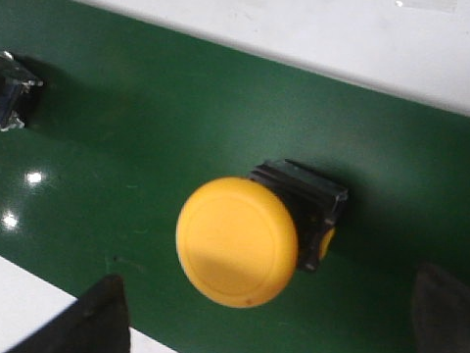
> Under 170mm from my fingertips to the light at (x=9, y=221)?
No.
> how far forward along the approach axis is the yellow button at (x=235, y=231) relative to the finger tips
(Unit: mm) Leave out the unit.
33
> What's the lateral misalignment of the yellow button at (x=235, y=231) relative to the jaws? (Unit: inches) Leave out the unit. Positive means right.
-0.5
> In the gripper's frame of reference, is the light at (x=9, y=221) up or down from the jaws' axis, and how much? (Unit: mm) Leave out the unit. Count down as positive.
54
